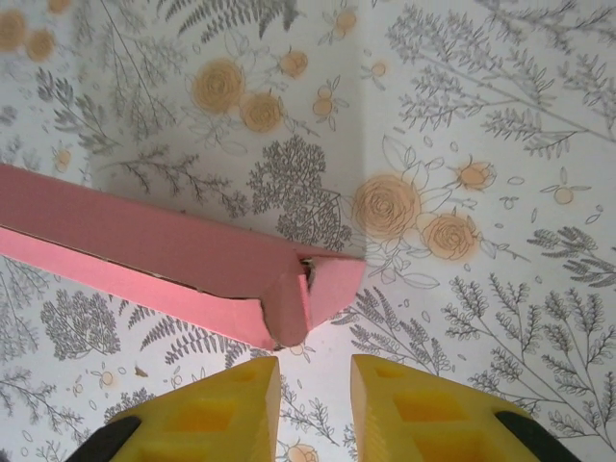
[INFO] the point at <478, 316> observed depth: 21.3 centimeters.
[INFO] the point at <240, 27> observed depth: 26.8 centimeters.
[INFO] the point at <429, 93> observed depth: 23.1 centimeters.
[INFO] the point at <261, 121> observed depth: 25.7 centimeters.
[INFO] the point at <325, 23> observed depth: 25.2 centimeters.
